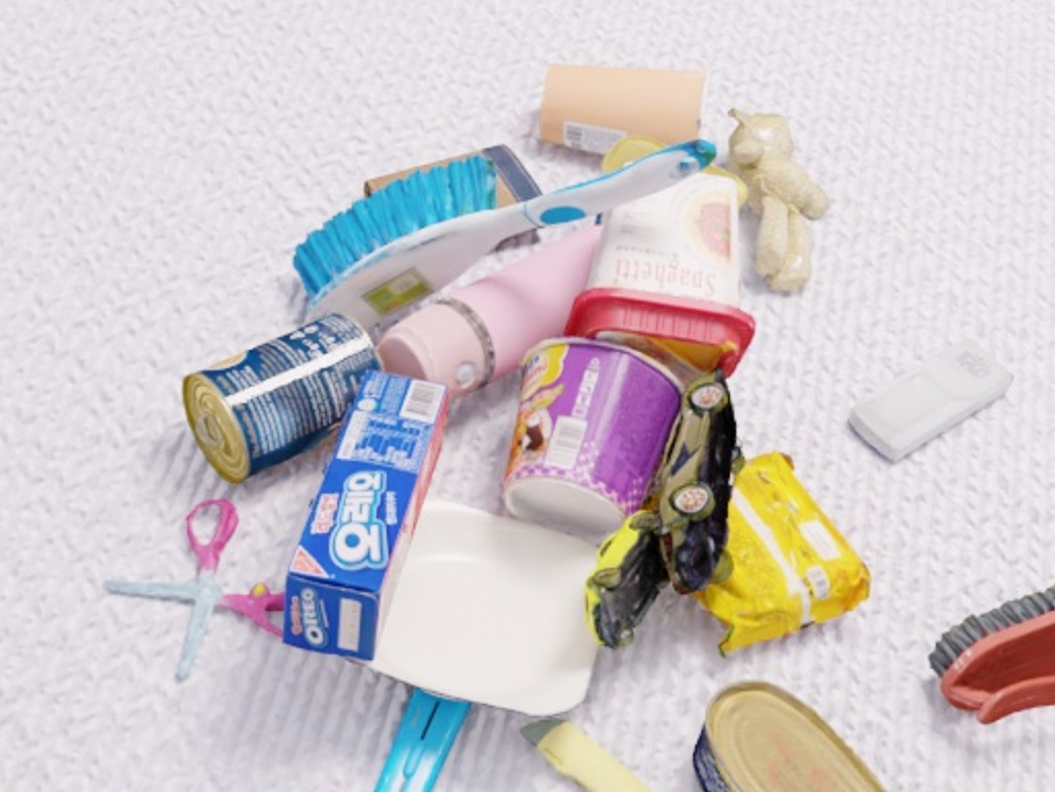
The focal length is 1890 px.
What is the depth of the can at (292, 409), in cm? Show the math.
Endpoints: (193, 437), (377, 357)
Physical span: about 12.7 cm
Span in the image = sqrt((377 - 193)^2 + (437 - 357)^2) = 201 px
Depth = focal length * physical span / span in the image = 1890 * 12.7 / 201 = 119.4 cm
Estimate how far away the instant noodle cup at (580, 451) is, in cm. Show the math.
Endpoints: (617, 342), (561, 530)
Physical span: about 12.3 cm
Span in the image = sqrt((617 - 561)^2 + (530 - 342)^2) = 196 px
Depth = focal length * physical span / span in the image = 1890 * 12.3 / 196 = 118.6 cm
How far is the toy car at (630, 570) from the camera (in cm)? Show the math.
Endpoints: (660, 522), (590, 625)
Physical span: about 7.4 cm
Span in the image = sqrt((660 - 590)^2 + (625 - 522)^2) = 125 px
Depth = focal length * physical span / span in the image = 1890 * 7.4 / 125 = 111.9 cm
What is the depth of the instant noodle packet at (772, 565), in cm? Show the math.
Endpoints: (747, 458), (824, 622)
Physical span: about 11.4 cm
Span in the image = sqrt((824 - 747)^2 + (622 - 458)^2) = 181 px
Depth = focal length * physical span / span in the image = 1890 * 11.4 / 181 = 119.0 cm
